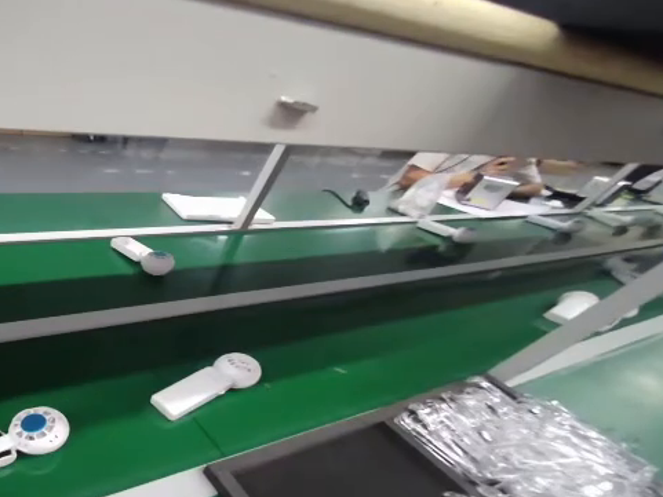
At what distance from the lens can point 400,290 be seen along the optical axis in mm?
1236

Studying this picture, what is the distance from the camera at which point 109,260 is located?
2.635 ft

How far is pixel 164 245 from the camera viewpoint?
1100mm

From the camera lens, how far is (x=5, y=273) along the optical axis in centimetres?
63.5

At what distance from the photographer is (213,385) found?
1.806ft

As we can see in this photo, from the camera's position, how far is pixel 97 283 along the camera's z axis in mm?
743

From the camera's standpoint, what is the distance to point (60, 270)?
71.2 centimetres

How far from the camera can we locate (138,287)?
2.683 ft

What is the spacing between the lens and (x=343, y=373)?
0.79 m

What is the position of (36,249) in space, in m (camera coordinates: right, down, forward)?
(-0.530, -0.022, 0.728)
